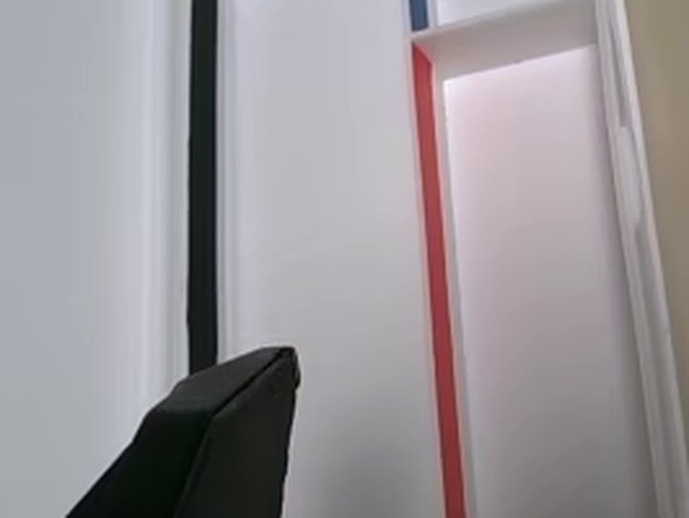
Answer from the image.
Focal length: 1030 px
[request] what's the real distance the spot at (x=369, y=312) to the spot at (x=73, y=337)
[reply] I get 0.053 m.
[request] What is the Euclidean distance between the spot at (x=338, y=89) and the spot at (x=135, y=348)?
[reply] Straight line: 0.066 m.
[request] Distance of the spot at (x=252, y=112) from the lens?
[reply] The camera is 0.220 m from the spot at (x=252, y=112).
